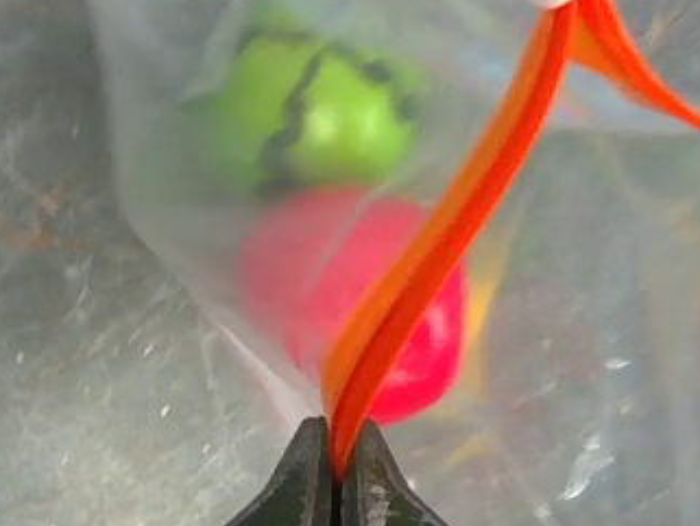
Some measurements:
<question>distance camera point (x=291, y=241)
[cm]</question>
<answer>about 35.8cm</answer>
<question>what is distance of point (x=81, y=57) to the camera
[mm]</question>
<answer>about 326mm</answer>
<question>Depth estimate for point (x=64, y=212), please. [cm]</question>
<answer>about 32.6cm</answer>
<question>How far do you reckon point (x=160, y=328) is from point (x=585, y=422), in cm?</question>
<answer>about 26.0cm</answer>
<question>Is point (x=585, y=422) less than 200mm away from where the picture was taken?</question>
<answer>no</answer>
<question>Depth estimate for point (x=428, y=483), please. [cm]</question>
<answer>about 42.5cm</answer>
